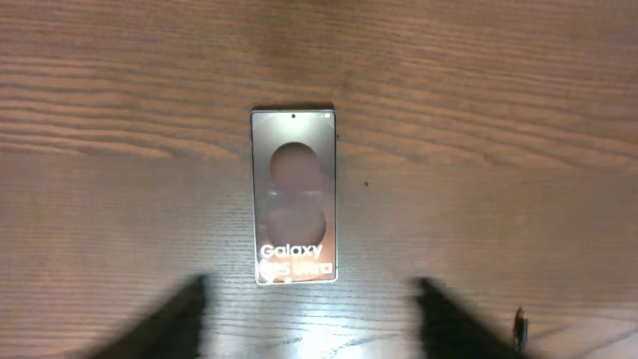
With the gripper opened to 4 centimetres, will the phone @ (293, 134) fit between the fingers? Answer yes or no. no
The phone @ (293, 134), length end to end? 6.4 inches
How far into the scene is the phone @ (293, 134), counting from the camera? 11.5 inches
